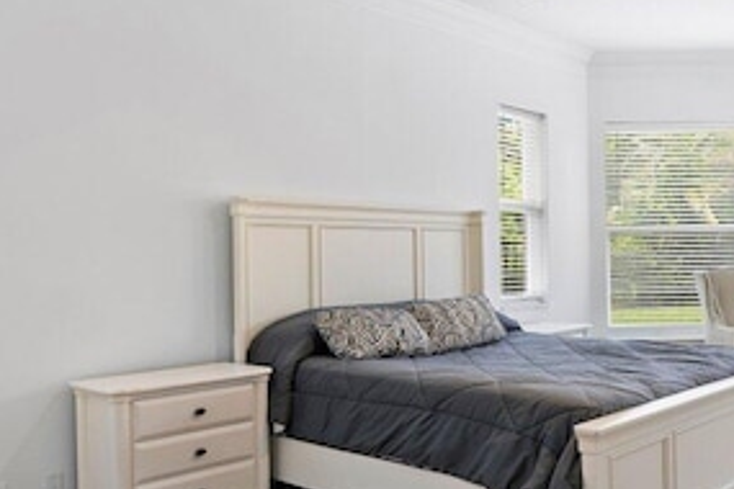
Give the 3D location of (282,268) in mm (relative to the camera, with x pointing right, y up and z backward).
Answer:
(-415, -125, -4112)

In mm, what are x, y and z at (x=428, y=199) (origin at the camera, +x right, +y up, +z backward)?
(388, 275, -5108)

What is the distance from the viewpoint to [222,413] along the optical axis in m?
3.46

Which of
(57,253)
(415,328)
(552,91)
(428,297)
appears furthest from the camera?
(552,91)

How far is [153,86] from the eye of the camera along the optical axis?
3.76 m

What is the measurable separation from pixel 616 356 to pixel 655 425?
1.05 m

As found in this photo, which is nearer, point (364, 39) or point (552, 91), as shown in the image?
point (364, 39)

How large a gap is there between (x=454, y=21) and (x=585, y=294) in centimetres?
239

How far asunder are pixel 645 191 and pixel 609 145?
18.6 inches

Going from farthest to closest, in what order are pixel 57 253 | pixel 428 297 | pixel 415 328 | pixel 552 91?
pixel 552 91
pixel 428 297
pixel 415 328
pixel 57 253

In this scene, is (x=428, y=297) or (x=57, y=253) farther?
(x=428, y=297)

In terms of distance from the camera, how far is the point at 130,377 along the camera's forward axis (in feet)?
11.4

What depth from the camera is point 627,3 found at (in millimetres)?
5158

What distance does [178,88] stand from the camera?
3.86 meters

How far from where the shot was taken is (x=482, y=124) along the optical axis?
552cm

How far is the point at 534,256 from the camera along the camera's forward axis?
599 cm

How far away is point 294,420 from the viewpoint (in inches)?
142

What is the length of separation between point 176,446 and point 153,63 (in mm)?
1689

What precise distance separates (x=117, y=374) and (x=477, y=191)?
2.77 metres

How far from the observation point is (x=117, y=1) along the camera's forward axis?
365 centimetres

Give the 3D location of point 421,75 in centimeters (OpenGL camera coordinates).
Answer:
(34, 103, -509)

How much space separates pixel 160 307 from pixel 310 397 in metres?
0.80

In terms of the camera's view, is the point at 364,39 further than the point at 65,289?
Yes
